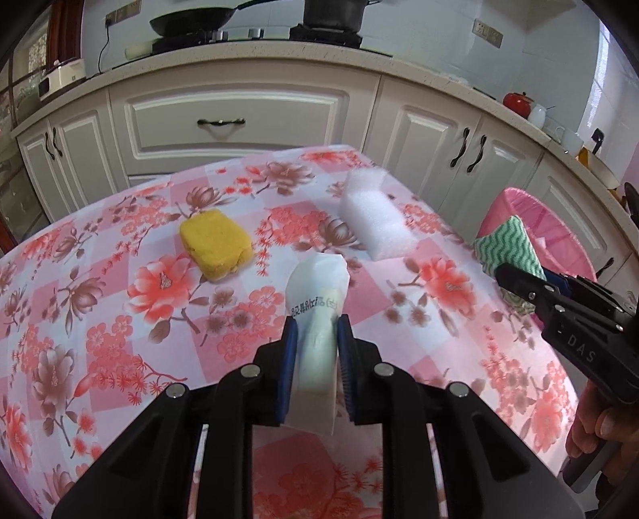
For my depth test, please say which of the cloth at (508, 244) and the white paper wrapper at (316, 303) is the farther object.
the cloth
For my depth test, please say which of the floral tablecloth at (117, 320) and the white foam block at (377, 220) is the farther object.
the white foam block
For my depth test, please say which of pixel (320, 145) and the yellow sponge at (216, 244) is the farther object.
pixel (320, 145)
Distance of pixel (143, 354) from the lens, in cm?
15.1 centimetres
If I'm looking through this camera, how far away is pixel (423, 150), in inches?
22.7 inches
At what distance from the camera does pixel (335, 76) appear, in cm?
44.4 centimetres
